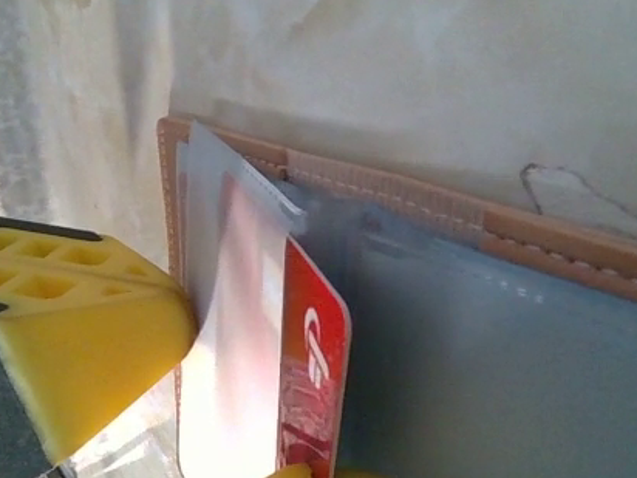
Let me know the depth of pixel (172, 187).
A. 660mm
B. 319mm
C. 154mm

C

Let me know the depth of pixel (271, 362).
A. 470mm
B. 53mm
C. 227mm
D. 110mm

D

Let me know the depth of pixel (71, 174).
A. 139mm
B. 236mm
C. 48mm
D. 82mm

B

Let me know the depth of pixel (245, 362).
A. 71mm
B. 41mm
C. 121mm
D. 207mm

C

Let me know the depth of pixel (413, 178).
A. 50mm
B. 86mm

B

